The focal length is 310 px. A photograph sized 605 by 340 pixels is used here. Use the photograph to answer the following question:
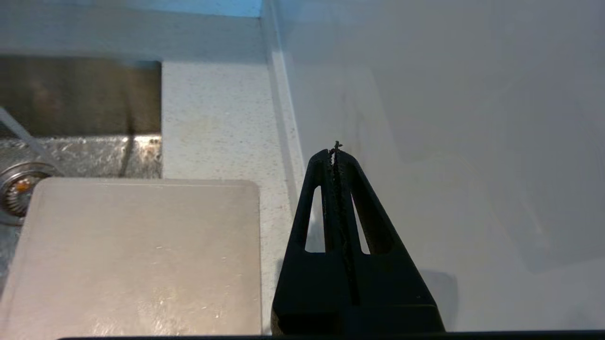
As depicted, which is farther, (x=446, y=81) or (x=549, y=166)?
(x=446, y=81)

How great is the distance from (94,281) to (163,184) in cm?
12.3

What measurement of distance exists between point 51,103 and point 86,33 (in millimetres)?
174

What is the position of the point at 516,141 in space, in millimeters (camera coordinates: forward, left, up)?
(164, -116, 16)

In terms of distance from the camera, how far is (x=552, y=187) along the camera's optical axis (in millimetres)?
149

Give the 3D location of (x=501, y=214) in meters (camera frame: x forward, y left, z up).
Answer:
(0.174, -0.114, -0.025)

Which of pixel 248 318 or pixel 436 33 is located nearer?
pixel 436 33

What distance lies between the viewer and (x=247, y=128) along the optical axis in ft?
1.407

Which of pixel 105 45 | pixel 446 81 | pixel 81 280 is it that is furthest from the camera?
pixel 105 45

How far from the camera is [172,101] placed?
412 millimetres

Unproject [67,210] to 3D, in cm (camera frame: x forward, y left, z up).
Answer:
(33.3, 26.1, -4.3)

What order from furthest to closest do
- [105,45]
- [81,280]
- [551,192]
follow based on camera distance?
[105,45] > [81,280] > [551,192]

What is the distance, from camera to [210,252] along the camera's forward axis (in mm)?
353

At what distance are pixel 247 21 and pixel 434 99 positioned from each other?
1.295 ft

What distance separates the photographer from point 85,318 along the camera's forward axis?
0.300m

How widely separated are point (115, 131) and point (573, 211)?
682 mm

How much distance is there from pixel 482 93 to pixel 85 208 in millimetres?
395

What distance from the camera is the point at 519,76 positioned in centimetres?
16.1

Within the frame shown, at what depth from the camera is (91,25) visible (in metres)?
0.416

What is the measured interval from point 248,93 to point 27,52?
298 mm

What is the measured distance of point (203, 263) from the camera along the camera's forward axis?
34.6cm

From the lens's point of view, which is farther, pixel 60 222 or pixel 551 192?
pixel 60 222

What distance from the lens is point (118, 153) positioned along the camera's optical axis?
59.5cm
